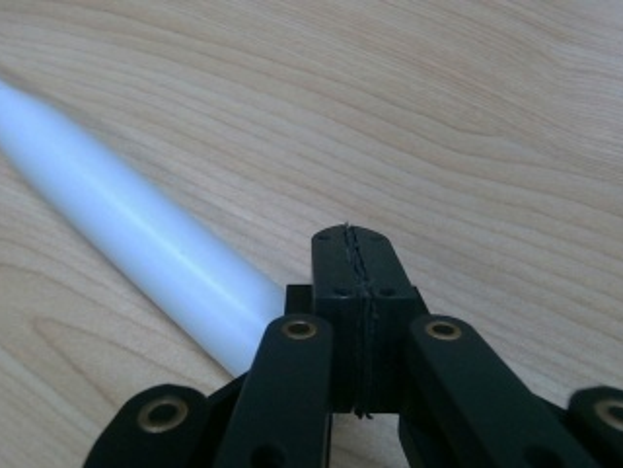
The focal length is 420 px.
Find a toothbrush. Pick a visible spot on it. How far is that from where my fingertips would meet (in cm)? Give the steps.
Where the fingertips would meet: at (344, 258), depth: about 11.2 cm
Toothbrush: at (203, 285), depth: about 10.5 cm
Ahead = object depth - fingertip depth = 10.5 - 11.2 = -0.7 cm
Right of the fingertips: about -3.5 cm
Down from the fingertips: about 0.6 cm
Total distance = sqrt(ahead^2 + right^2 + down^2) = sqrt((-0.7)^2 + (-3.5)^2 + 0.6^2) = 3.6 cm
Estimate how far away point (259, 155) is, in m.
0.15
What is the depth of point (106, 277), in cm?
13.1
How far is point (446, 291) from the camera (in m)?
0.13
